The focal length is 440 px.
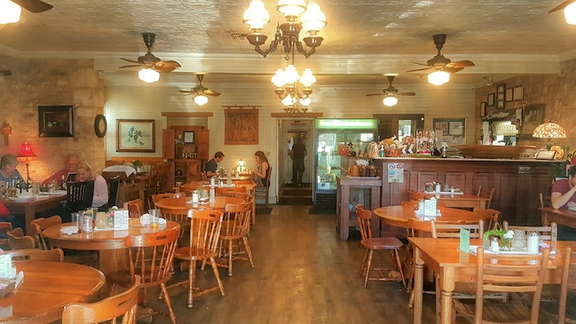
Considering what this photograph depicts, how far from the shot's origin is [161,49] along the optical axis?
25.8ft

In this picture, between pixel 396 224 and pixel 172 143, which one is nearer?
pixel 396 224

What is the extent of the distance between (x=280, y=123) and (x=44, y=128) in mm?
6296

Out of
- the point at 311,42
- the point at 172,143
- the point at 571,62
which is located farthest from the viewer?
the point at 172,143

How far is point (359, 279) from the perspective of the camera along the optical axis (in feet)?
17.4

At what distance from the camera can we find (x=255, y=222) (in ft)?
29.9

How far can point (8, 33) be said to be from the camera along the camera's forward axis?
22.7 ft

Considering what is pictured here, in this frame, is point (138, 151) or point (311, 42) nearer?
point (311, 42)

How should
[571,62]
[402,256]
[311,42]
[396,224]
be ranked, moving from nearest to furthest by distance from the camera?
[311,42], [396,224], [402,256], [571,62]

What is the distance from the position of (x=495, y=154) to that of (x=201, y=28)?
5190 millimetres

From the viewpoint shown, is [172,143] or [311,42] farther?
[172,143]

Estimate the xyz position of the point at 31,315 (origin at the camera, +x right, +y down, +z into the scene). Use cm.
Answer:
(-118, 70, 203)

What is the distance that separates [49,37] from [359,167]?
5.57 metres

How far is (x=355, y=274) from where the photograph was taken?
5.49 m

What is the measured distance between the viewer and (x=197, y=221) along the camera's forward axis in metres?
4.98

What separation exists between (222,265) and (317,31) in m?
3.09

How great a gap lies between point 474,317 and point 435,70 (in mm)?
4853

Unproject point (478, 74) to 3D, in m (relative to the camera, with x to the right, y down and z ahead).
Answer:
(3.68, -1.69, 8.50)

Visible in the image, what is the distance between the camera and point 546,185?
7328 mm

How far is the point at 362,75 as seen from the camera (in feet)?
29.4

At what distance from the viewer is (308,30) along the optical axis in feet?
12.3

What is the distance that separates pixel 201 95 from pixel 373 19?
465 cm

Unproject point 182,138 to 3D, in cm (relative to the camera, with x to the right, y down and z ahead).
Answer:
(-289, -65, 1212)
